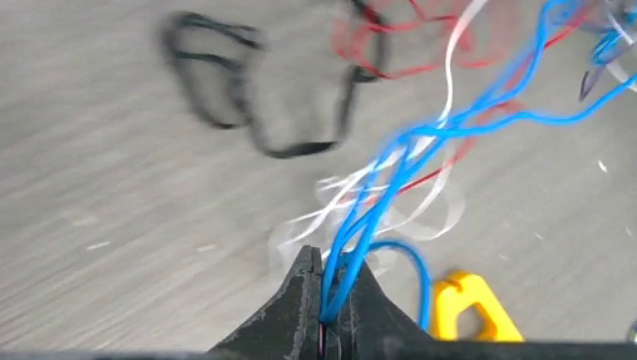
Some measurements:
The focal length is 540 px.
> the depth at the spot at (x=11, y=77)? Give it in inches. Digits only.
10.7
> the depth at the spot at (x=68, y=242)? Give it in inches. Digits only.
11.2
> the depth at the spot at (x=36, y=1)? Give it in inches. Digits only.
10.8
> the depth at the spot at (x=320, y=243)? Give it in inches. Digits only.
13.1
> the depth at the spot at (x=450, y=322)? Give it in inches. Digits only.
13.8
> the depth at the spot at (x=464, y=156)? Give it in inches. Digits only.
14.5
